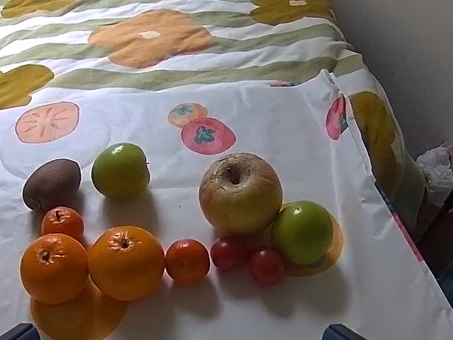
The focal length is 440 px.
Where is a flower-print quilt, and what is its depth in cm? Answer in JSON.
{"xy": [159, 25], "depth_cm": 101.3}
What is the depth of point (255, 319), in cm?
34.5
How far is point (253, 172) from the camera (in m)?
0.360
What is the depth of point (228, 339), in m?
0.335
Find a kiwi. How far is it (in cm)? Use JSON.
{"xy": [52, 184], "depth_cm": 39.9}
